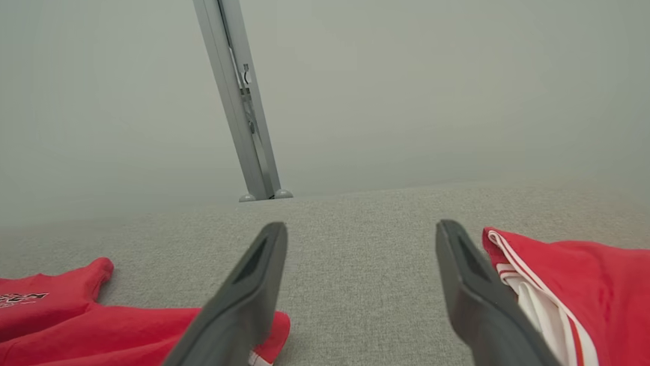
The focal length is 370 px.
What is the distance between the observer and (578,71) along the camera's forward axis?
0.632 meters

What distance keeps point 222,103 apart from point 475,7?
488 millimetres

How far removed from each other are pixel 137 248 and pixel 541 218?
43.8 centimetres

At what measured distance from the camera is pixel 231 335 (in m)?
0.071

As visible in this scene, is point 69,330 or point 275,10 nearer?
point 69,330

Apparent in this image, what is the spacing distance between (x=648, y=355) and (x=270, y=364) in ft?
0.749

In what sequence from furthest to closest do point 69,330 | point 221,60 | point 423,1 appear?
point 221,60, point 423,1, point 69,330

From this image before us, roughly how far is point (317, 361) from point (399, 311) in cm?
7.1

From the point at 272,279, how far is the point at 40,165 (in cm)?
96.3

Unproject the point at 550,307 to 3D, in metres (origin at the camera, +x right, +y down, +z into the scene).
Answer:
(0.145, 0.080, 0.223)

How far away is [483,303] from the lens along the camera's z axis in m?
0.073

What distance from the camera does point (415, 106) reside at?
701 millimetres

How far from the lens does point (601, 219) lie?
35.9cm

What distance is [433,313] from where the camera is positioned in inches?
10.50

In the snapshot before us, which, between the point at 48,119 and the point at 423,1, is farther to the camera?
the point at 48,119

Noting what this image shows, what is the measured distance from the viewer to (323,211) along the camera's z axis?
0.446m

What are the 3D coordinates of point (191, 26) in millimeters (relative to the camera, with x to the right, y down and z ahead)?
(-234, -274, 681)

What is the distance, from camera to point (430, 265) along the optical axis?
0.317 m

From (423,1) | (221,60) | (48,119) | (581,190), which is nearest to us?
(581,190)

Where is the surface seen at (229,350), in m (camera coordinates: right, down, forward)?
(-0.018, 0.031, 0.068)

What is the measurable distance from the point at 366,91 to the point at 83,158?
61.2 centimetres

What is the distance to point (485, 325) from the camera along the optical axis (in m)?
0.070

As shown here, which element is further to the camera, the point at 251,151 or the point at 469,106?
the point at 251,151
